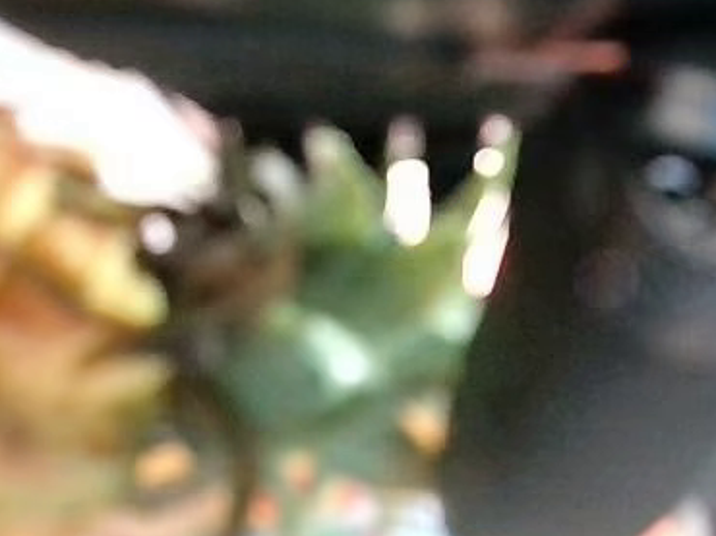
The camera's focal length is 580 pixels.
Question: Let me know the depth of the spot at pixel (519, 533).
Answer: Roughly 8cm.

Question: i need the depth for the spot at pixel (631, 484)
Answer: The camera is 7cm from the spot at pixel (631, 484).

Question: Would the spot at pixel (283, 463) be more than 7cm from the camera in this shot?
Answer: yes

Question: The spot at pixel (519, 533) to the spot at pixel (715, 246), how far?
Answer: Somewhere around 5cm.

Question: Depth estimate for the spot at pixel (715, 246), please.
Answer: Somewhere near 5cm.

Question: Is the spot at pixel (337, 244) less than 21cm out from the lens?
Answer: yes

